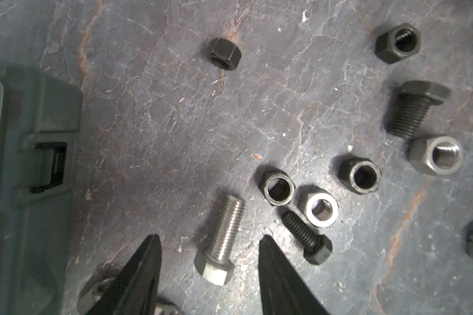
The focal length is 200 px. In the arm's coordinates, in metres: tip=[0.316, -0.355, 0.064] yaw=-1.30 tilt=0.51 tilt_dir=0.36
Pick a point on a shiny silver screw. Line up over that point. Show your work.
Shiny silver screw: at (214, 266)
Spot straight below the gripper: (209, 209)
Error right in the picture ~ 0.004 m
Error up in the picture ~ -0.025 m
Picture right, in the arm's axes = (cos(yaw), sin(yaw)) = (cos(-1.30), sin(-1.30)) = (0.267, -0.964)
Picture up, in the arm's axes = (-sin(yaw), cos(yaw)) = (0.964, 0.267)
Move = error right * picture right + error up * picture up = 0.004 * (0.267, -0.964) + (-0.025) * (0.964, 0.267) = (-0.023, -0.011) m
New position = tip + move = (0.316, -0.355) + (-0.023, -0.011) = (0.293, -0.366) m
Length of the move = sqrt((-0.023)**2 + (-0.011)**2) = 0.025 m
Lined up already (within 0.02 m)? 0.025 >= 0.02, so no
